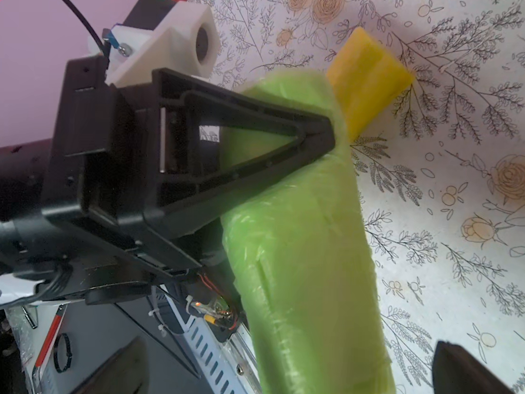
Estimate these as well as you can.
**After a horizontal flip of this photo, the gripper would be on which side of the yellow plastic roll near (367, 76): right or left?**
right

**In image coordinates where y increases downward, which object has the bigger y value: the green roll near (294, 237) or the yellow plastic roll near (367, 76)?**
the green roll

